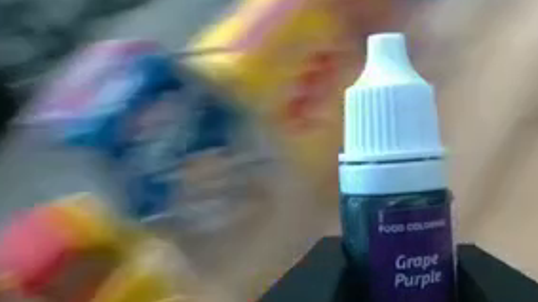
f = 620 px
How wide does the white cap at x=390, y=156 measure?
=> 1.5 cm or so.
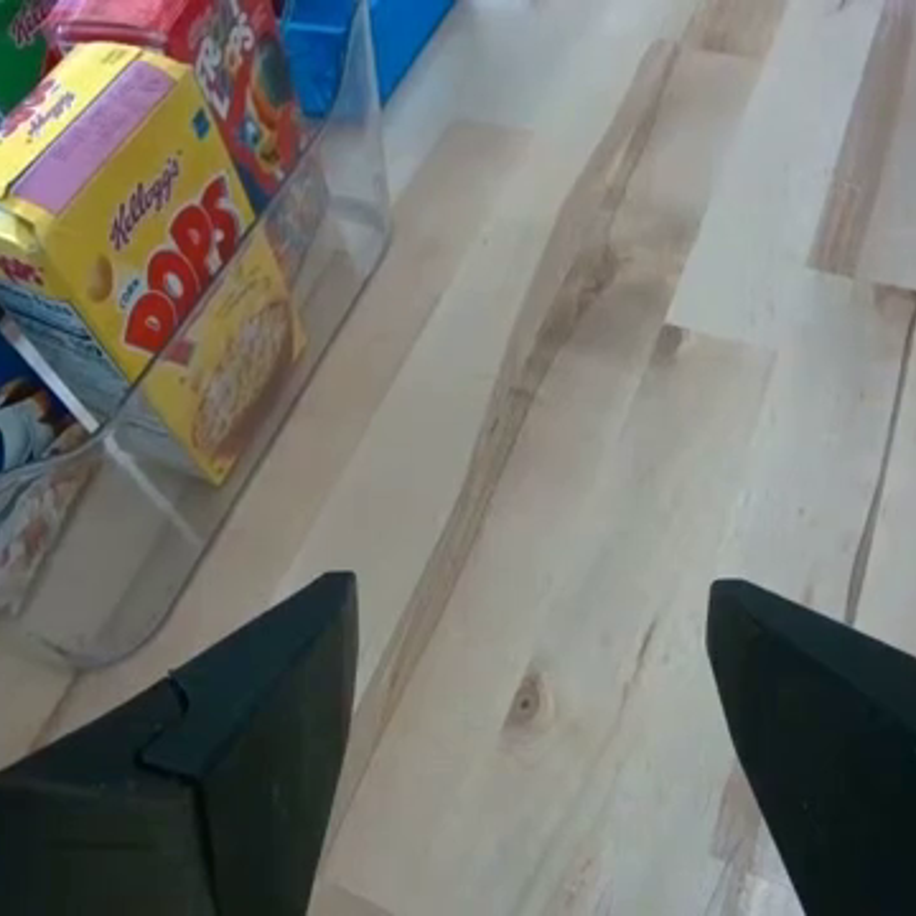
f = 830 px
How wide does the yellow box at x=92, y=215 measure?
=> 7.7 cm or so.
